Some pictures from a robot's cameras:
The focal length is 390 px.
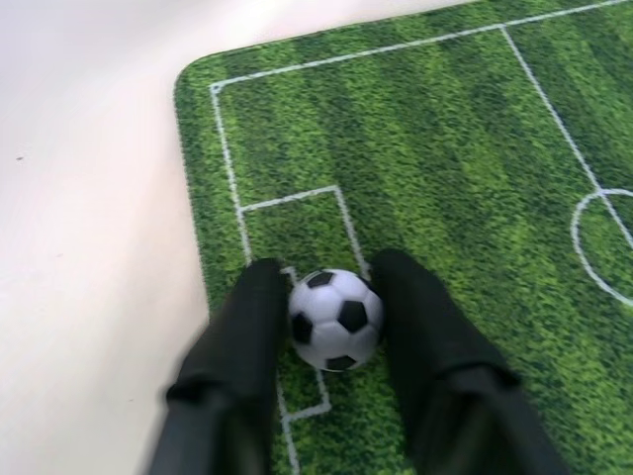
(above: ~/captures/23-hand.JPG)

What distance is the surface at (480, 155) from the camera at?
4.7 inches.
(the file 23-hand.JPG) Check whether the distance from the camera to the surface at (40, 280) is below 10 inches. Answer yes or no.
Yes.
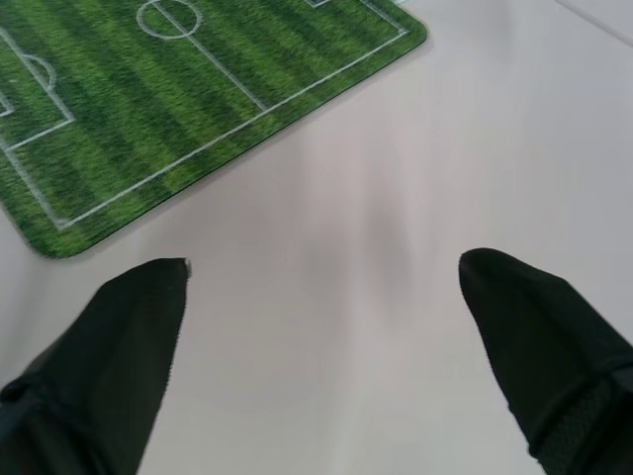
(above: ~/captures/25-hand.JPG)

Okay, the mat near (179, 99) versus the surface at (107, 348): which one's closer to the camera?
The surface at (107, 348).
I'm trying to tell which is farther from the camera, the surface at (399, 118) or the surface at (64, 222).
The surface at (399, 118).
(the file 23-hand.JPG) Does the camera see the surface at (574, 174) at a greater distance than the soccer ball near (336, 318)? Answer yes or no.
Yes.
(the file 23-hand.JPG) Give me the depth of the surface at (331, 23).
5.6 inches.
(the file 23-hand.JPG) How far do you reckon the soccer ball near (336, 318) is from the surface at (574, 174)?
3.5 inches.
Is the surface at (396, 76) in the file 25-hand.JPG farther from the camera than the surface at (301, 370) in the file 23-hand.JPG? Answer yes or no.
Yes.
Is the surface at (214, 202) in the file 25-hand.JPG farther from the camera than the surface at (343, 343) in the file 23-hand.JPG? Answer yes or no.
Yes.
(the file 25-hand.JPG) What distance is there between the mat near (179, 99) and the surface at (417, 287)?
5.8 inches.
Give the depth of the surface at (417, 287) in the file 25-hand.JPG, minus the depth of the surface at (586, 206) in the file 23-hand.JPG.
1.9 inches.
